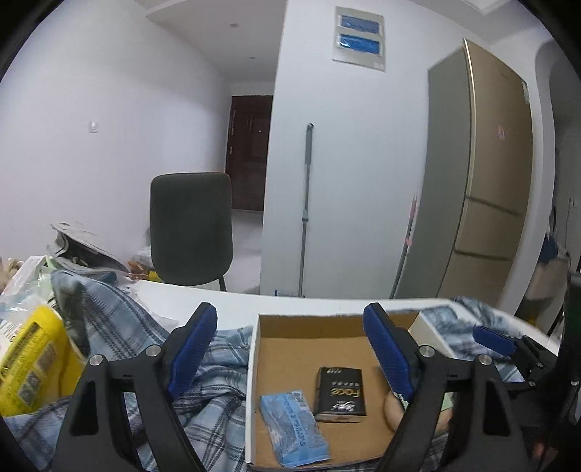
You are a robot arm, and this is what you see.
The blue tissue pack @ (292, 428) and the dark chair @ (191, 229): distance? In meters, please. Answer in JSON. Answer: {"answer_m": 0.862}
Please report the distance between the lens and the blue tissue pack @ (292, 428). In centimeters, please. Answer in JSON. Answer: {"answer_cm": 13.9}
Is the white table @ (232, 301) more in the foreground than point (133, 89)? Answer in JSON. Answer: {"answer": true}
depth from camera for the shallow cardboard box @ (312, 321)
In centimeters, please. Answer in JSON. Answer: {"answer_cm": 27.2}
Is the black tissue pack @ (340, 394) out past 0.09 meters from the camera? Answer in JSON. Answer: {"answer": true}
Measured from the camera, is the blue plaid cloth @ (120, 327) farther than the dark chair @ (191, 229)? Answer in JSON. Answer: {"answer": false}
